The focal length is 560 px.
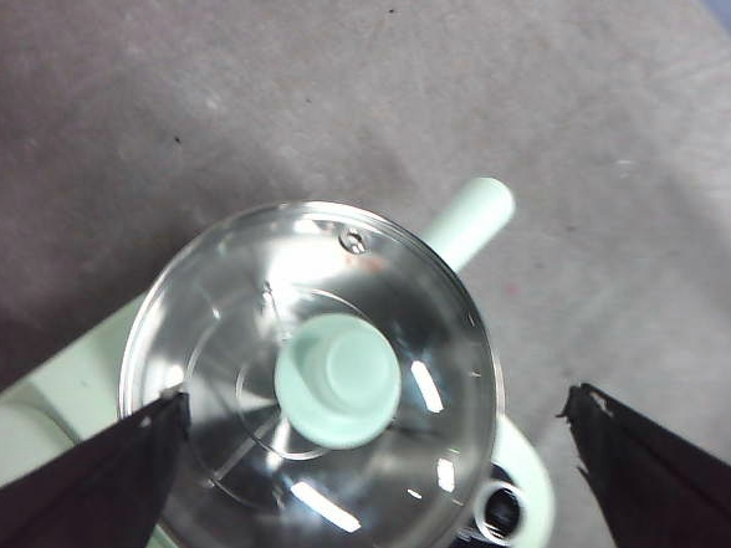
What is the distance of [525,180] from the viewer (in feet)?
1.59

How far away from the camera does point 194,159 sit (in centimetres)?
39.2

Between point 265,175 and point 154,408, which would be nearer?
point 154,408

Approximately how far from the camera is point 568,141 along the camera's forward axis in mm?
513

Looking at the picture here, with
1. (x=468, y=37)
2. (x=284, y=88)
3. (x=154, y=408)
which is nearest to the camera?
(x=154, y=408)

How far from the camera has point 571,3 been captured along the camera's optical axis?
0.57 m

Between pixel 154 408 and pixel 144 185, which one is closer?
pixel 154 408

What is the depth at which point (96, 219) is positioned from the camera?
360 mm

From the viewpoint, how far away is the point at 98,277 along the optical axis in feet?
1.15

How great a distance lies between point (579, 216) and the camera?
49.2 centimetres

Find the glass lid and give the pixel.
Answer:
(311, 382)

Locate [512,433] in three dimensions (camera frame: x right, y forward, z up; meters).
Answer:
(0.092, 0.353, -0.100)

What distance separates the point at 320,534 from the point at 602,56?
0.53m

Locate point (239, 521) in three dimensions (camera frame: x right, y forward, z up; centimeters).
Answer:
(-4.9, 22.2, -9.6)

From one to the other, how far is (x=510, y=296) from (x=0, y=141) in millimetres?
366

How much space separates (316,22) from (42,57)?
0.655 feet

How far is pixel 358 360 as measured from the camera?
195mm

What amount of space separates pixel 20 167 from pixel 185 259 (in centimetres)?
20.2
